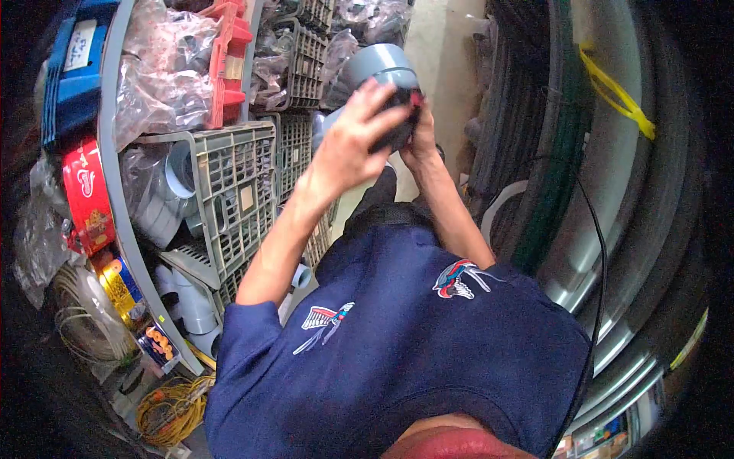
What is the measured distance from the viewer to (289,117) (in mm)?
796

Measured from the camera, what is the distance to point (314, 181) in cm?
30.6

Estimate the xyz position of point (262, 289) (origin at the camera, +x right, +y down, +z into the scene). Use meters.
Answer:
(-0.148, 0.103, 0.329)

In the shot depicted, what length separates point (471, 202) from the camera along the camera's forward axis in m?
0.945

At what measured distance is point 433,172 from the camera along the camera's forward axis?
37.5 centimetres

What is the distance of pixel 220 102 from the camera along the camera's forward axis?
1.481 feet

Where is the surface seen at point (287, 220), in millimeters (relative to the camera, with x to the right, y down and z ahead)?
(-102, -2, 319)

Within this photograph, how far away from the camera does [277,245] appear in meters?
0.323

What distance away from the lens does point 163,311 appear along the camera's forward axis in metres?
0.426

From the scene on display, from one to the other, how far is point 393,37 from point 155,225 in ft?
4.274

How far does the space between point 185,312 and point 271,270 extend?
55.0cm

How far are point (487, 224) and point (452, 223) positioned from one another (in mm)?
628

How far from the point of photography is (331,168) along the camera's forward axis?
0.979 feet

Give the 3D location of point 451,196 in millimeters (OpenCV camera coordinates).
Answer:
(154, -43, 376)

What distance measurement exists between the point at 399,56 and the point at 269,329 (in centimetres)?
47.2

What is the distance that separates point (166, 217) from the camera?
1.612 feet
